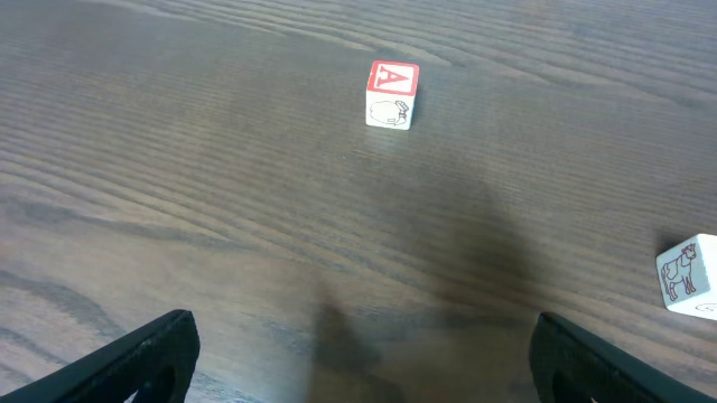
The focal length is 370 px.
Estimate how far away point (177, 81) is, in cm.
27.3
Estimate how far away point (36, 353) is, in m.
0.176
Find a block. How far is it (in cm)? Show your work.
Pixel: (392, 87)
Edges: (386, 126), (395, 62)
Apparent size = √((395 − 386)² + (126 − 62)²) = 65 px
Physical size ≈ 4.1 cm
Depth = focal length × physical size ÷ apparent size = 370 × 4.1 ÷ 65 = 23.3 cm
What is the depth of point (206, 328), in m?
0.182
